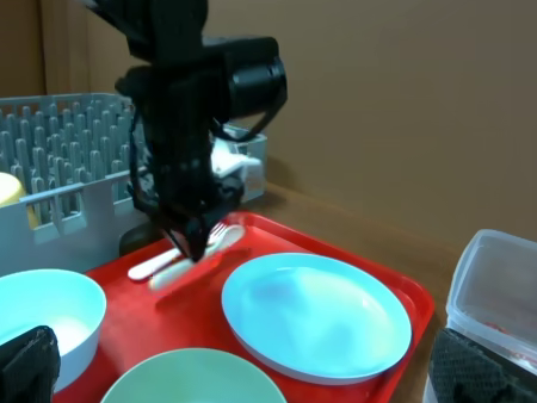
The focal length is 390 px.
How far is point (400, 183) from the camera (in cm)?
60.1
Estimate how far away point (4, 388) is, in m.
0.07
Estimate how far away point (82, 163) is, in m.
0.70
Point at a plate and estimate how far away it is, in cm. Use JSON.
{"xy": [315, 316], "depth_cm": 39.2}
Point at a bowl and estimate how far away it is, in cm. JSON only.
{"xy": [53, 298], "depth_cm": 34.5}
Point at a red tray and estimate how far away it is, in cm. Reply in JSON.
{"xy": [154, 324], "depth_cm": 36.4}
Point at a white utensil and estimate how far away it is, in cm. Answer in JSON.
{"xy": [233, 234], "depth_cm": 50.1}
